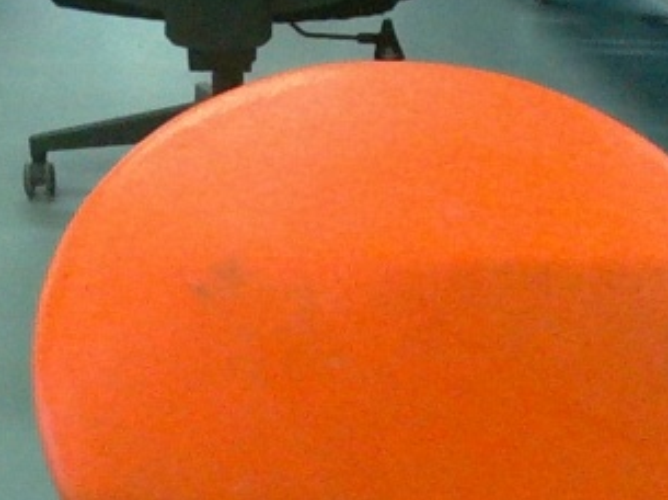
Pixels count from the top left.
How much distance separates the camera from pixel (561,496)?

Roughly 0.066 meters.

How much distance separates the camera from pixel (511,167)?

Roughly 0.066 meters.

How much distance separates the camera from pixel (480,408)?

Roughly 0.066 meters.

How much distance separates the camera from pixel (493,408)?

Roughly 0.066 meters.

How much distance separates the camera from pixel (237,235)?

Roughly 0.064 meters.

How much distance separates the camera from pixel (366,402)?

Roughly 0.065 meters.

